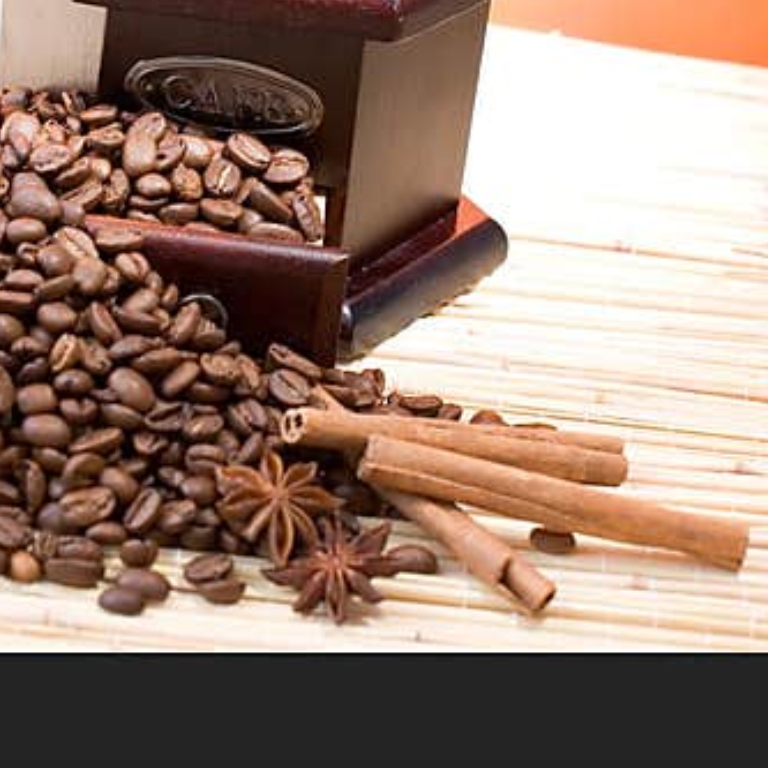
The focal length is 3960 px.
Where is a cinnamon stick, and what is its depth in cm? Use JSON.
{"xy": [550, 501], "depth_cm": 85.7}
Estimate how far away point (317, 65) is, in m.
0.908
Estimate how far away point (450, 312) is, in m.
0.956
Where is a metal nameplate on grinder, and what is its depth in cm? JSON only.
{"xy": [227, 95], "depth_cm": 91.8}
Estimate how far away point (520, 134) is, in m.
1.058
